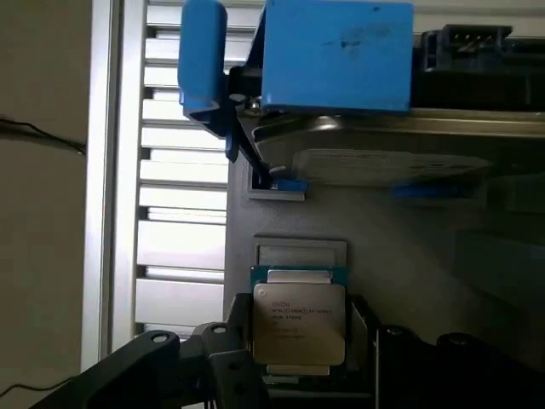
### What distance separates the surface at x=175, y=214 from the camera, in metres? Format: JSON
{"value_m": 0.220}

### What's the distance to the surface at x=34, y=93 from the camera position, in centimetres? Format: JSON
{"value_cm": 104.7}

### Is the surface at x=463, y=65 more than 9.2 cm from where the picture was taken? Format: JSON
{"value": false}

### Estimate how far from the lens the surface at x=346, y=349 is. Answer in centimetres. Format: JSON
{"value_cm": 14.1}

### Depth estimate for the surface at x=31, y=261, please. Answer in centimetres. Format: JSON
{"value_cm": 106.9}

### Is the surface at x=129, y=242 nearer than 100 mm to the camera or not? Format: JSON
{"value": false}

